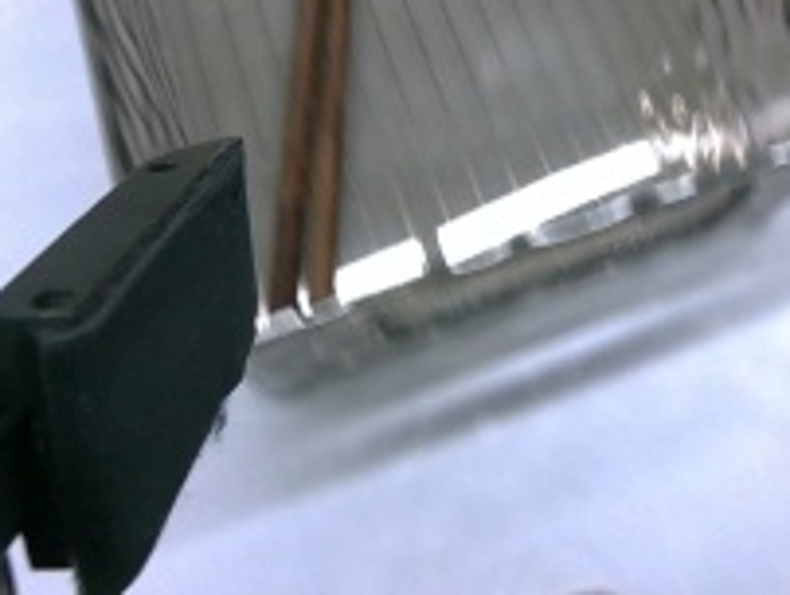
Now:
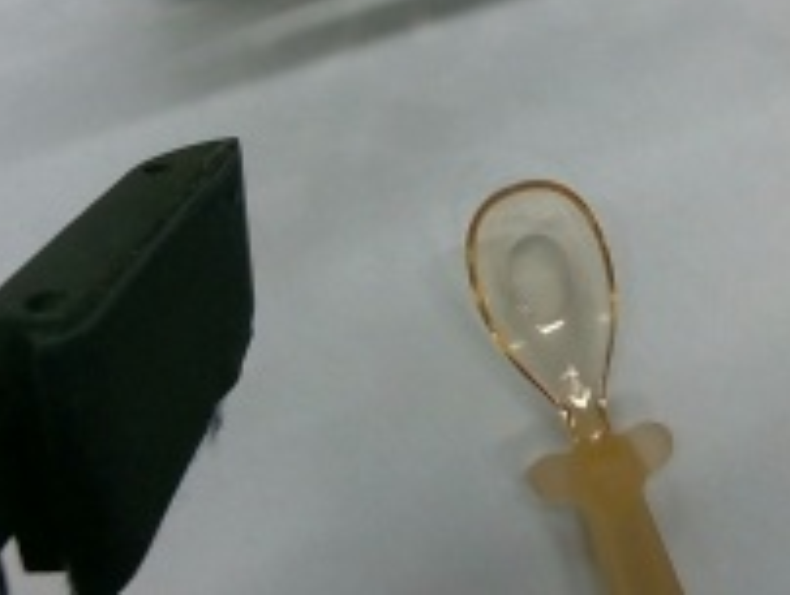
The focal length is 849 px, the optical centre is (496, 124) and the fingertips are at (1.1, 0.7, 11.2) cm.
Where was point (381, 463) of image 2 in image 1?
out of view
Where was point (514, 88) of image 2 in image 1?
[564, 481]
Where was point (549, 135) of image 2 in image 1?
[596, 526]
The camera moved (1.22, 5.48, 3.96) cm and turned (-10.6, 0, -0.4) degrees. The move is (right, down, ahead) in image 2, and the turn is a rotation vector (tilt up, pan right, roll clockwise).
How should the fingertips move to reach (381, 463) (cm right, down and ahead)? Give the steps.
Match in image 1: out of view, so can't triangulate
Depth ≈ 15.9 cm
Right of the camera = (x − centre x) × depth ÷ focal length = (381 − 496) × 15.9 ÷ 849 = -2.2 cm
Down from the camera = (y − centre y) × depth ÷ focal length = (463 − 124) × 15.9 ÷ 849 = 6.3 cm
From the fingertips = (right, down, depth) − fingertips = (-2.2, 6.3, 15.9) − (1.1, 0.7, 11.2) = (-3.3, 5.6, 4.7) cm
Between the fingers? no
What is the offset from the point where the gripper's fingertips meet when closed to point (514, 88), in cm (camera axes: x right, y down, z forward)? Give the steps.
Match in image 1: (564, 481)
Lens distortion: small
Without the rotation = (564, 481) rotated by (10.6, 0, 0.4) degrees = (558, 308)
Disparity in y = 308 − 88 = 220 px
Pixels from centre = 308 − 124 = 184 px
Depth = (focal length × move down − pixels from centre × move ahead) ÷ disparity = (849 × 5.48 − 184 × 3.96) ÷ 220 = (4652.52 − 728.64) ÷ 220 = 3923.88 ÷ 220 = 17.8 cm
Right of the camera = (x − centre x) × depth ÷ focal length = (514 − 496) × 17.8 ÷ 849 = 0.4 cm
Down from the camera = (y − centre y) × depth ÷ focal length = (88 − 124) × 17.8 ÷ 849 = -0.8 cm
From the fingertips = (right, down, depth) − fingertips = (0.4, -0.8, 17.8) − (1.1, 0.7, 11.2) = (-0.7, -1.5, 6.6) cm
Between the fingers? no
